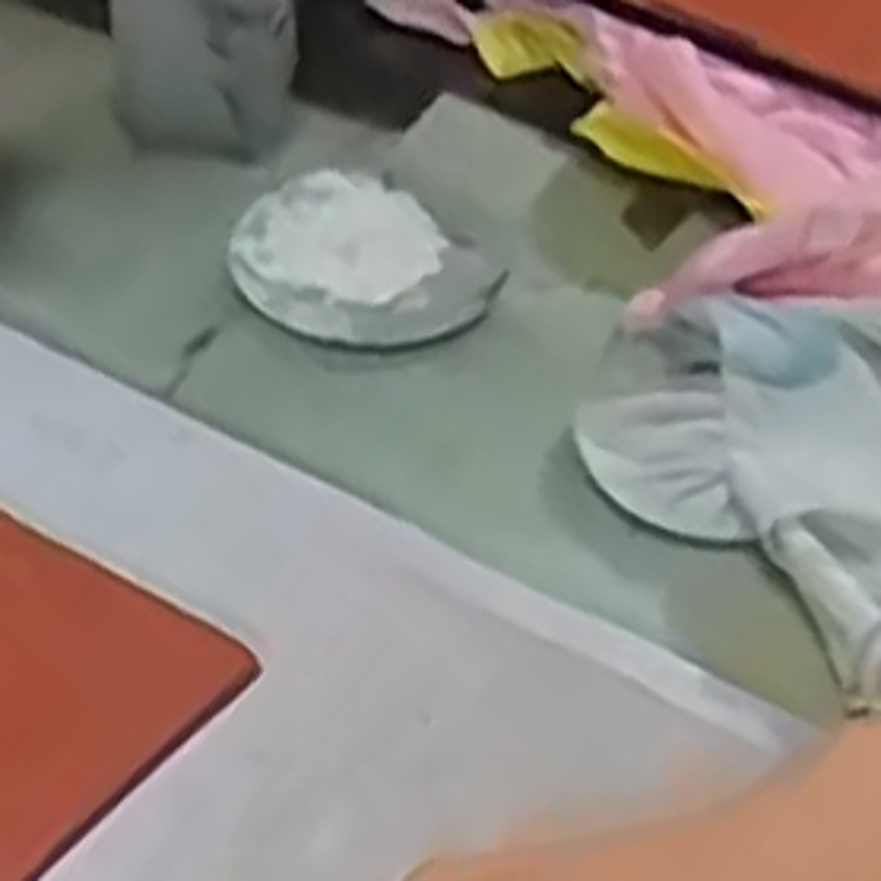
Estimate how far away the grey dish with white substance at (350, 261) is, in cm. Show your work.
Edges: (227, 273), (504, 273)
True size ~ 8.6 cm
Size in the image = 504 - 227 = 277 px
Focal length ~ 1870 px
Depth = focal length * true size / size in the image = 1870 * 8.6 / 277 = 58.1 cm
